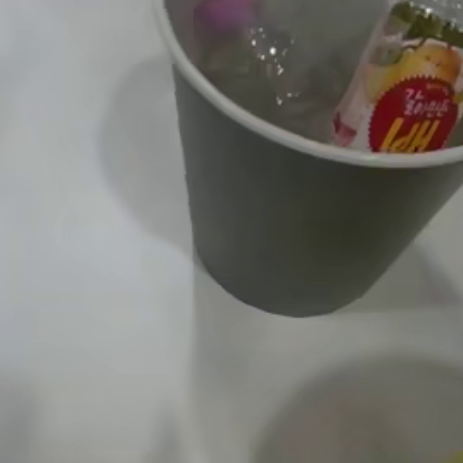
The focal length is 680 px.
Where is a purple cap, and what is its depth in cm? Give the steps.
Position in the image: (228, 6)
Opposite edges: (197, 6), (256, 6)
Apparent span = 256 - 197 = 59 px
Actual span ≈ 3.4 cm
Distance from the camera = focal length × actual span / apparent span = 680 × 3.4 / 59 = 39.2 cm
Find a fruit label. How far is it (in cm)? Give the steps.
Position in the image: (415, 78)
Opposite edges: (359, 64), (458, 117)
Apparent span = √((458 - 359)² + (117 - 64)²) = 112 px
Actual span ≈ 6.1 cm
Distance from the camera = focal length × actual span / apparent span = 680 × 6.1 / 112 = 37.0 cm
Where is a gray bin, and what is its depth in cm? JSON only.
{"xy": [273, 220], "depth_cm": 36.3}
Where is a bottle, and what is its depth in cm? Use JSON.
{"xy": [429, 50], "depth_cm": 35.3}
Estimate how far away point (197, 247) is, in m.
0.502
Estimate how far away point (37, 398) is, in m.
0.452
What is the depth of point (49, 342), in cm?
47.2
